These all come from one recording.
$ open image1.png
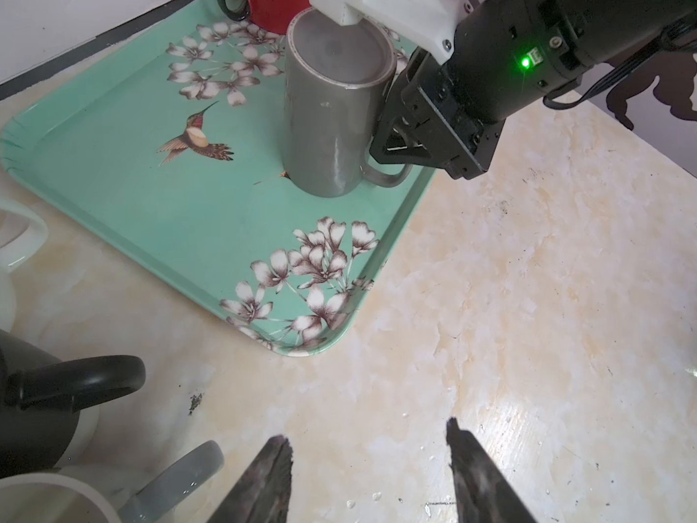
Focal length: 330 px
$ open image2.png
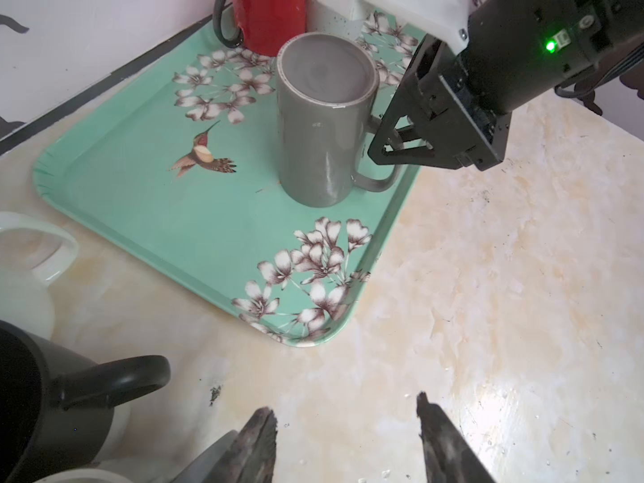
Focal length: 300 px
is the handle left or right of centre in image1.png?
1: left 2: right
1
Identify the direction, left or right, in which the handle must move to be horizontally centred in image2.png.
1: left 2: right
2
